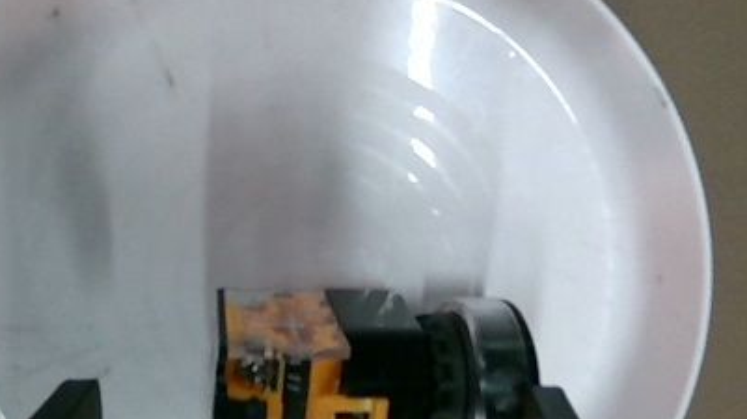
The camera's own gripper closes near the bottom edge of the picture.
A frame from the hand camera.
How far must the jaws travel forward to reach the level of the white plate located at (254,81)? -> about 0.7 centimeters
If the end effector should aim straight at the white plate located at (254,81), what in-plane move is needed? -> 1.5 centimeters left; 7.3 centimeters up
